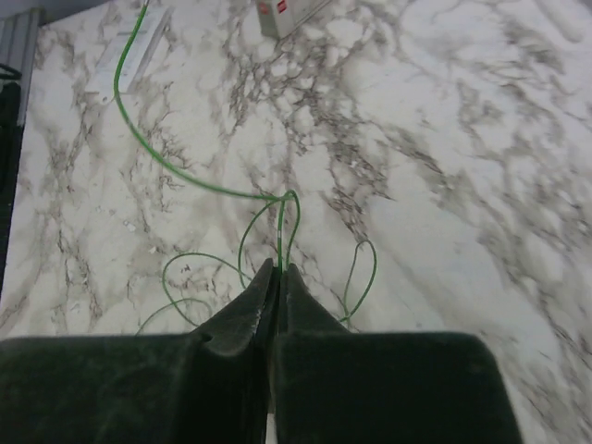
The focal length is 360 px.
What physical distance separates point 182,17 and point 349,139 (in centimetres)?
35.3

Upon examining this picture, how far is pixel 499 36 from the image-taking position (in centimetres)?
40.6

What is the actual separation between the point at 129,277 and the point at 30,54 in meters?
0.467

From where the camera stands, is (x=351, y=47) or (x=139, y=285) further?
(x=351, y=47)

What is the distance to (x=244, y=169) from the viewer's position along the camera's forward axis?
393 mm

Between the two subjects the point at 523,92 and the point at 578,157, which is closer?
the point at 578,157

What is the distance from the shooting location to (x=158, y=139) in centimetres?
43.8

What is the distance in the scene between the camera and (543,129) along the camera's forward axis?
1.135 ft

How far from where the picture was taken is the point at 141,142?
0.441 meters

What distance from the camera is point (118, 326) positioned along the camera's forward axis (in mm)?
341

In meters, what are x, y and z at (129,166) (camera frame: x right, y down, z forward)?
(-0.202, -0.070, 0.428)

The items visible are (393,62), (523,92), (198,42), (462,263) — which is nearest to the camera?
(462,263)

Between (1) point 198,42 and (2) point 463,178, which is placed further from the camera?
(1) point 198,42

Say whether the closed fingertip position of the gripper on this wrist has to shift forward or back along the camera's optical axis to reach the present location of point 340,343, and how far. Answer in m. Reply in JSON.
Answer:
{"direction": "back", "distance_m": 0.116}

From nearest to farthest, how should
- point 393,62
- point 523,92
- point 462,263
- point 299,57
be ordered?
point 462,263 → point 523,92 → point 393,62 → point 299,57

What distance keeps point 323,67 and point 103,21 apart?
1.300 ft

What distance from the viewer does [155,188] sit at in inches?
15.96

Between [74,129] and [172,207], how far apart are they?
21.4 cm

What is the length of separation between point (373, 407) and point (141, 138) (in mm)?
477

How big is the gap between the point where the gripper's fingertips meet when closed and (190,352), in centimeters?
11.3

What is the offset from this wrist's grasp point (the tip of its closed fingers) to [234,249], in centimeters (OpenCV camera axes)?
(-5.7, 0.4, 20.5)

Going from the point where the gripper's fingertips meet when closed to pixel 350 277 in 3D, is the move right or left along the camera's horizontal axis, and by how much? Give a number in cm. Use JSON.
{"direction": "right", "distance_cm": 5.1}

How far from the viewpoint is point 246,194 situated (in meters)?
0.378

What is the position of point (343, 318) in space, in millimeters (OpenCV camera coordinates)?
(38, 79, 306)

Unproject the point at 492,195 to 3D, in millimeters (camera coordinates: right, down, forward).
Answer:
(176, -26, 327)

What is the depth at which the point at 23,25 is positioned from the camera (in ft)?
2.027

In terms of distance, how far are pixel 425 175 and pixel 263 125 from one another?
0.617 feet
